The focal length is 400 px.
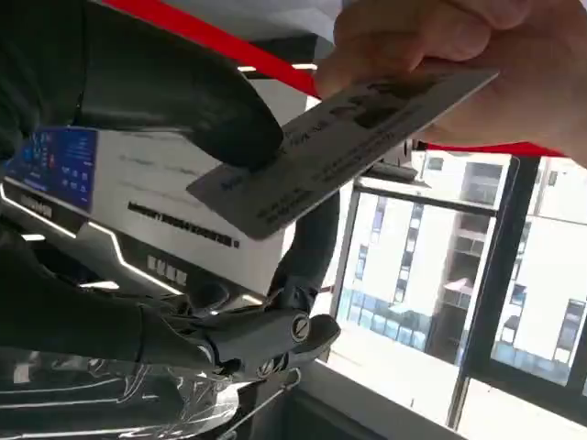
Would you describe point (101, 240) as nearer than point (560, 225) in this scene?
No

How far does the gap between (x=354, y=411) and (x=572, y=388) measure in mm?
1568

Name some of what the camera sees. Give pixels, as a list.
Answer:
- card [332,146]

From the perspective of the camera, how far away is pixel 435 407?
345.1cm

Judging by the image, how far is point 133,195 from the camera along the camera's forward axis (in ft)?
13.42

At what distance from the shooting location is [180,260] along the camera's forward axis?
3.71 m

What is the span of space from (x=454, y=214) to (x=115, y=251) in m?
3.39

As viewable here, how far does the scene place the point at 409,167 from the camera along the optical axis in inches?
50.29

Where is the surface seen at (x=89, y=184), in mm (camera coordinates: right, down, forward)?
(-2530, -439, 4766)

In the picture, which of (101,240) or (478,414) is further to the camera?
(101,240)

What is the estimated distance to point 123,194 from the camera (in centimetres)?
418.3

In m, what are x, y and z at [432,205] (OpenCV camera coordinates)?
(1.184, -0.122, 3.469)

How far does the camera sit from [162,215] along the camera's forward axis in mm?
3838

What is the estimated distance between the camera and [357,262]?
3.82 meters

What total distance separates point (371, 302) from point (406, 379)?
736 mm

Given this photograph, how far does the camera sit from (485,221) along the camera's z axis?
127.99 inches

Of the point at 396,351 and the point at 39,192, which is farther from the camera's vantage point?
the point at 39,192

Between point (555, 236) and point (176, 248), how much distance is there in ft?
10.27
